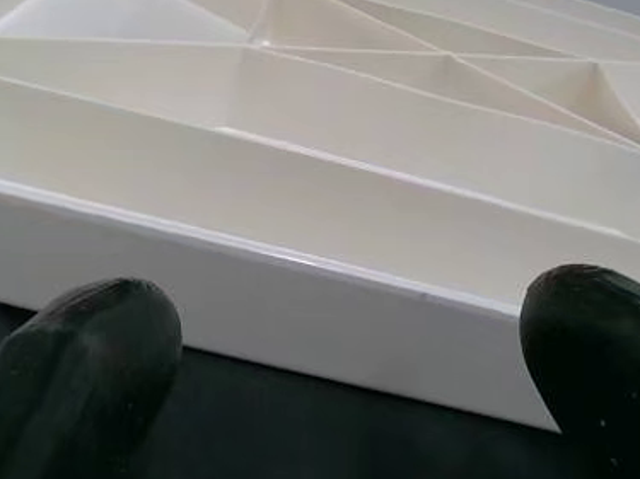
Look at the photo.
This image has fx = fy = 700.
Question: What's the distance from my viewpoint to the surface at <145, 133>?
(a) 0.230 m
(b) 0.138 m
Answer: b

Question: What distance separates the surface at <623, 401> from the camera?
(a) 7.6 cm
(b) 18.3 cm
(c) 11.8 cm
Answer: a

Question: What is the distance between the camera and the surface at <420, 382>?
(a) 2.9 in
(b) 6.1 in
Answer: b

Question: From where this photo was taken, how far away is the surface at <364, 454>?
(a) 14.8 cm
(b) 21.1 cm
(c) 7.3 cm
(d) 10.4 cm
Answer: a

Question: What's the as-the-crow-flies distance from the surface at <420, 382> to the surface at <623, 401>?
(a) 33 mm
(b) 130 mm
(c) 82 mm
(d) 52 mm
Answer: c

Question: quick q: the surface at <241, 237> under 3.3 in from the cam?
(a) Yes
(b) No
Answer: b

